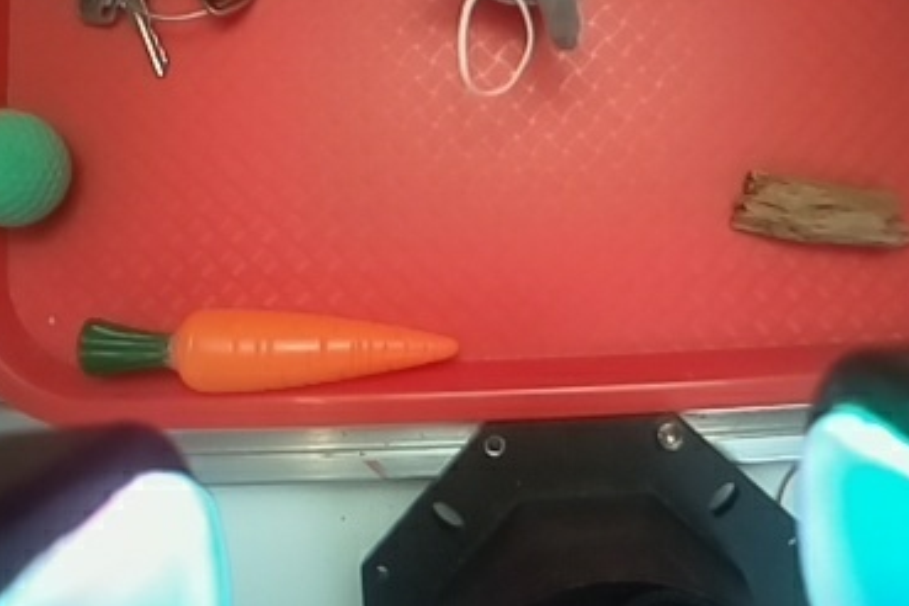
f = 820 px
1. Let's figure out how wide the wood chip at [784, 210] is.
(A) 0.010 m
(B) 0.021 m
B
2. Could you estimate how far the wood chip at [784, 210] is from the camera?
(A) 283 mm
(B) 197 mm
A
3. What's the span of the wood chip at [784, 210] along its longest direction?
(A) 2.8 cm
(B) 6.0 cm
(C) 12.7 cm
B
